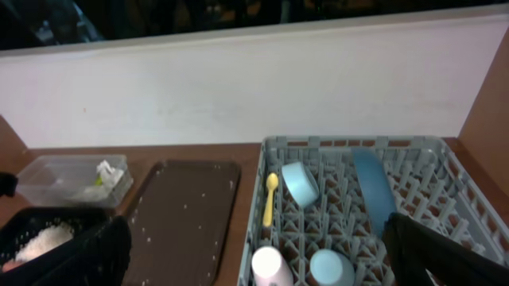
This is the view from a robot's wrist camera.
How far is the pink-white cup at pixel (269, 266) in front of your fingers, counting only the gripper's forward direction (centimeters)? Tell me briefly. -> 25.8 cm in the pointing direction.
Which way, and how far, should the hand shift sideways to be centered on the pink-white cup at pixel (269, 266) (centimeters)? Tell me briefly. -> From here, 2.9 cm right.
In the tool frame, where vertically is the pink-white cup at pixel (269, 266) compared with the gripper's line of pointing (centimeters)? Tell me briefly. -> Target offset 32.7 cm down.
